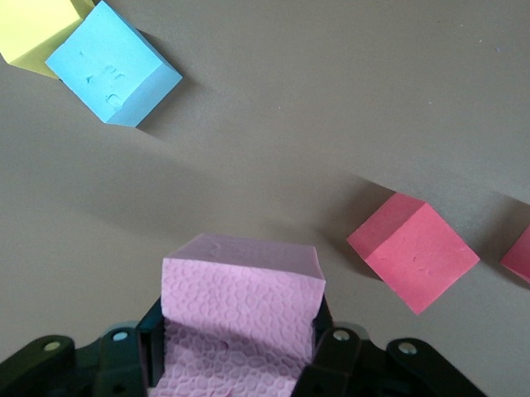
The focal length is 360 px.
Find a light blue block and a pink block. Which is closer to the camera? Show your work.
Light blue block: at (111, 64), depth: about 24.6 cm
Pink block: at (244, 292), depth: about 12.5 cm
Depths: 12.5 < 24.6
Closer: pink block
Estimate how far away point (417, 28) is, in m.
0.296
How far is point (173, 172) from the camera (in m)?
0.313
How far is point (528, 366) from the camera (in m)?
0.326
